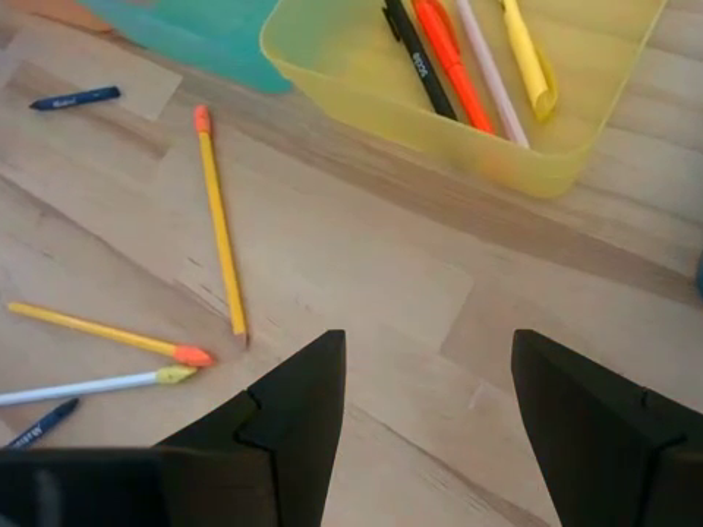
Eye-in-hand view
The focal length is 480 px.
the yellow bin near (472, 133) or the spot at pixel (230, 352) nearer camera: the yellow bin near (472, 133)
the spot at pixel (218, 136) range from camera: 34.3cm
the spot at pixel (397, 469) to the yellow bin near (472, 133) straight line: 17.0cm
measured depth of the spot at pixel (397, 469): 24.3cm
